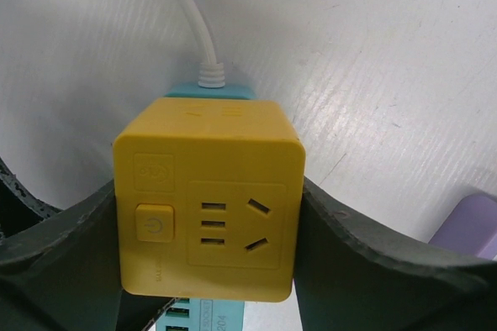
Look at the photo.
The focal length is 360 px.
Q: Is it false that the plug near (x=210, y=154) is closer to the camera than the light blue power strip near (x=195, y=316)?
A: no
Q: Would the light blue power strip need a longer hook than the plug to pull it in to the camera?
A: yes
